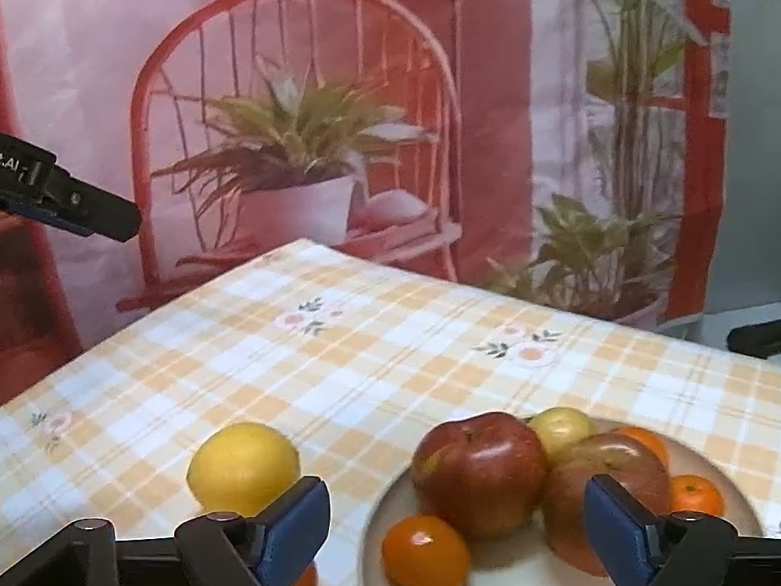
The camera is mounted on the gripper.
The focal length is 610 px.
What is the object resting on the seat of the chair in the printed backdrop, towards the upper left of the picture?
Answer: A potted plant with long leaves
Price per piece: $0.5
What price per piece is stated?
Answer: $0.5 per piece
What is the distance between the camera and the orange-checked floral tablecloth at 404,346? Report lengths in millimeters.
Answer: 483
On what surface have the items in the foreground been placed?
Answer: They are on a table covered with a checked cloth decorated with flowers.
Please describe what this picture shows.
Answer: A robotic gripper is positioned over a table with a checked floral cloth, on which there are a plate of red and orange fruits and a separate yellow fruit, with a printed backdrop of a red chair and potted plants behind.
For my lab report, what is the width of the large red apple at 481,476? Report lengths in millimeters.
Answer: 63
